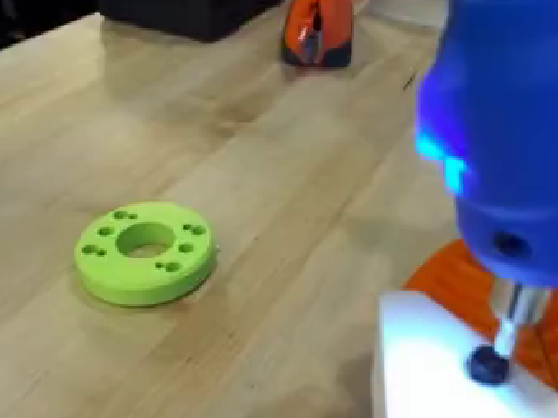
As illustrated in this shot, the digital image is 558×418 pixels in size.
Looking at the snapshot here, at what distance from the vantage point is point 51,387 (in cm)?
34.1

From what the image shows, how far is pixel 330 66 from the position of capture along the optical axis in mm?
692

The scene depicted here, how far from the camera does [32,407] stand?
0.33 meters

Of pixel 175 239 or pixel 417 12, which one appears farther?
pixel 417 12

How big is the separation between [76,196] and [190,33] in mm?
333

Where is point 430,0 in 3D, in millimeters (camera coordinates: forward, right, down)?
(794, 204, -280)

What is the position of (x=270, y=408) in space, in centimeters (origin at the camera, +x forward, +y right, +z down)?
(32.6, -0.4, 10.9)

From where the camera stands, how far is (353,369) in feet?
1.14

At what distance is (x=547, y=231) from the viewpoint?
11.1 cm

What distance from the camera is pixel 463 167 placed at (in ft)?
0.31

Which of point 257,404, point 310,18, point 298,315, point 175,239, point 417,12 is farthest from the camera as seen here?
point 417,12

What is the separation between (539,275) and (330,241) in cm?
32.6

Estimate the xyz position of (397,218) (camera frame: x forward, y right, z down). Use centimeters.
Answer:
(46.5, 9.4, 0.7)

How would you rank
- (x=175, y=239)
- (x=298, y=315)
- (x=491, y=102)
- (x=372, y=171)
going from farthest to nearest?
(x=372, y=171), (x=175, y=239), (x=298, y=315), (x=491, y=102)

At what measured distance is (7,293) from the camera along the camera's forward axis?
399 millimetres

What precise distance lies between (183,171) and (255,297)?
16.1cm

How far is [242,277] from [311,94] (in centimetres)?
28.7

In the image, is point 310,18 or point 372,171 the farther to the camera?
point 310,18

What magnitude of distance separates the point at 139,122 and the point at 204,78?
11.5 centimetres

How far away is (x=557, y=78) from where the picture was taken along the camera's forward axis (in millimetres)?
94

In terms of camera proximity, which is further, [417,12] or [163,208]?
[417,12]

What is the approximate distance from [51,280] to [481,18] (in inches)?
14.45

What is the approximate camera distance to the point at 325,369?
0.35 m
